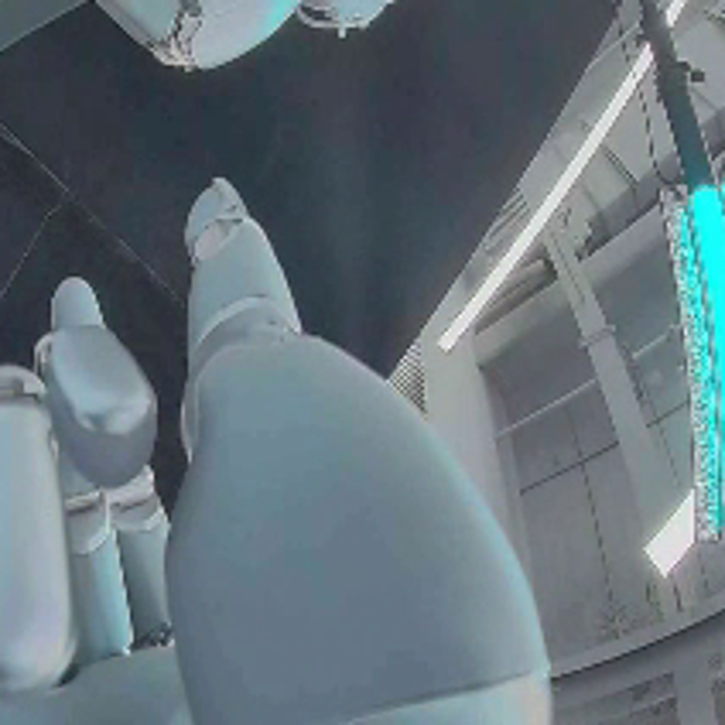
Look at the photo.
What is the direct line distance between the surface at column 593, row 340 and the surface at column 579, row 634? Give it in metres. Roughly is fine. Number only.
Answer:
1.1
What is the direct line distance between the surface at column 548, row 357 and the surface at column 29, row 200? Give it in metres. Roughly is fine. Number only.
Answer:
2.8
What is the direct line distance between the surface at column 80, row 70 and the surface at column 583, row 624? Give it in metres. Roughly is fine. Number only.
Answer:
2.7
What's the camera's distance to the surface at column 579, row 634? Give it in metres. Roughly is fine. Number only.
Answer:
2.1
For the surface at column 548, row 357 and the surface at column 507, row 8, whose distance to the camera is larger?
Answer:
surface at column 548, row 357
